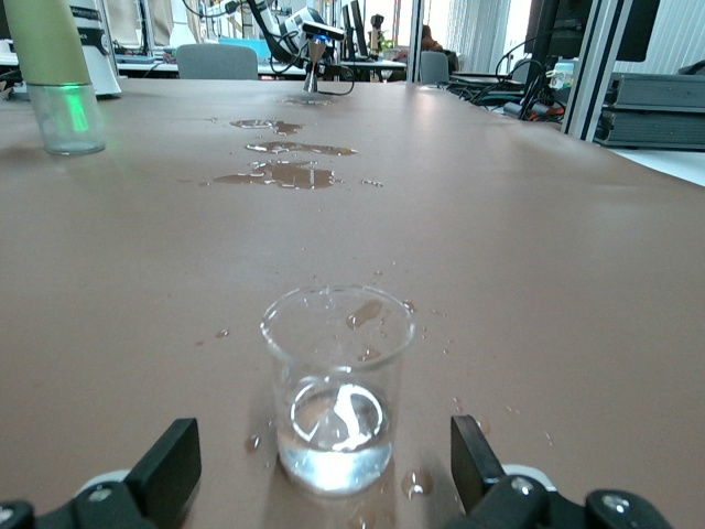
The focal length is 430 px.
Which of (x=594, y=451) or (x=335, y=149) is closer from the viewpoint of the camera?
(x=594, y=451)

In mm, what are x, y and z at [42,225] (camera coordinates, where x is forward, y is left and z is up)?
(352, 261, 34)

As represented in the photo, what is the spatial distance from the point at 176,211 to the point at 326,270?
0.586 feet

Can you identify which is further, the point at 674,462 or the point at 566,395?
the point at 566,395

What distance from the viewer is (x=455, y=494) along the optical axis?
0.156 meters

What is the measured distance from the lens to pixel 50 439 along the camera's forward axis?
6.65 inches

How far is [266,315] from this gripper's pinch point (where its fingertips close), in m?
0.091

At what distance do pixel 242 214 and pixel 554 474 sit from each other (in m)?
0.315

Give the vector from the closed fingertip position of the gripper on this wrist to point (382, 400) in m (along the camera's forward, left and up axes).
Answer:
(0.031, -0.024, -0.002)

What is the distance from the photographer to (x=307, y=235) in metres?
0.354

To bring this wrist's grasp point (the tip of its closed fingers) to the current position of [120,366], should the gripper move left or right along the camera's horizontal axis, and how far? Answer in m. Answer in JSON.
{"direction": "left", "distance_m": 0.104}

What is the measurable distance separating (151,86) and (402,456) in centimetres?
146.9

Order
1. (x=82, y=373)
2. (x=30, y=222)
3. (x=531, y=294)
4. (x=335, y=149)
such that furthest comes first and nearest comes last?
(x=335, y=149), (x=30, y=222), (x=531, y=294), (x=82, y=373)

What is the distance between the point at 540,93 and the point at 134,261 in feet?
3.438

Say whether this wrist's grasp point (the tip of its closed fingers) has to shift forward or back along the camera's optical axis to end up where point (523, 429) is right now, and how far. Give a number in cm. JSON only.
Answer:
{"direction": "forward", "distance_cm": 2.0}

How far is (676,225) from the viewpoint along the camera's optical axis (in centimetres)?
40.6

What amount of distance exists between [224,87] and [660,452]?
146.1 cm

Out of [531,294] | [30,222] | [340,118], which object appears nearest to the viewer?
[531,294]

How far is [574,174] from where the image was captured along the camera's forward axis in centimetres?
54.7

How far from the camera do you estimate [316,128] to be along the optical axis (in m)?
0.777

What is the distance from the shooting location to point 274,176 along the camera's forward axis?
0.496 metres

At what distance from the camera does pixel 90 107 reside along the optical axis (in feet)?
1.830

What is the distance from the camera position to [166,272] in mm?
289

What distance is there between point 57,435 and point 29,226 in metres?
0.253

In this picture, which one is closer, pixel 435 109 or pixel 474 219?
pixel 474 219

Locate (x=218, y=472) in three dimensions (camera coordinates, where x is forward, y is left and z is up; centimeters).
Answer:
(16.0, 5.1, -7.8)

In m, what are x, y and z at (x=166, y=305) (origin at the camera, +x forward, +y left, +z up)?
(0.254, 0.113, -0.024)
